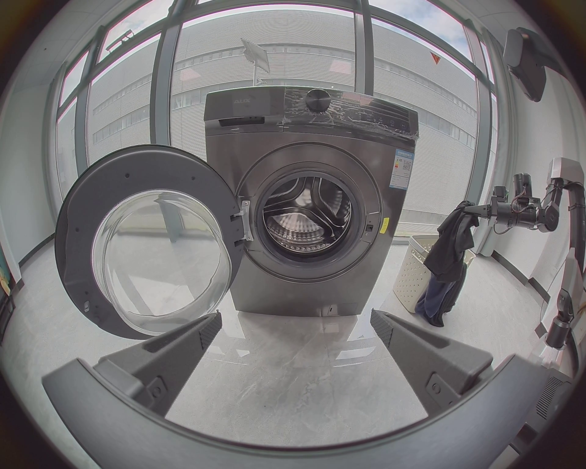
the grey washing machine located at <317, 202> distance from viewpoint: 0.725 meters.
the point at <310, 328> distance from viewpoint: 0.641 meters.
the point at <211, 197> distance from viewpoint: 0.335 meters.
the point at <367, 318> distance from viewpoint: 0.677 meters.
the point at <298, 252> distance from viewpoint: 0.595 meters.
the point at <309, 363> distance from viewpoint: 0.499 meters.
